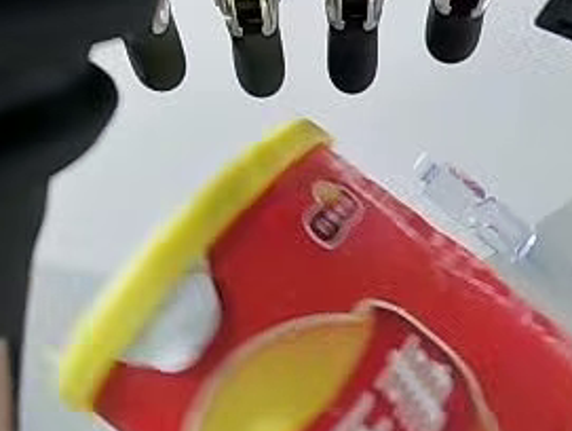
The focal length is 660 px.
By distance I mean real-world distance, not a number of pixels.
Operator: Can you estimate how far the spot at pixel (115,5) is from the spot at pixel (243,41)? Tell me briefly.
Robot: Best guess: 13.3 cm.
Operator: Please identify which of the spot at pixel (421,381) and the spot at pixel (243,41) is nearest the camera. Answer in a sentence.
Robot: The spot at pixel (421,381) is nearer.
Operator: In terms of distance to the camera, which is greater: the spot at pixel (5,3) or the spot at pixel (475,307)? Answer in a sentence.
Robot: The spot at pixel (475,307), it's more distant.
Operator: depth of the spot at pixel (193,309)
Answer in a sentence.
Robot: It's 11.3 cm away.
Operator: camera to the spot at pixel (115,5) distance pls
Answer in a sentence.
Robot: The spot at pixel (115,5) sits about 6.2 cm away.
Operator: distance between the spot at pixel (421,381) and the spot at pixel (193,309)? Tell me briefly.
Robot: approx 3.8 cm
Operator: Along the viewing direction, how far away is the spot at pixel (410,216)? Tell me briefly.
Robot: About 11.5 cm.
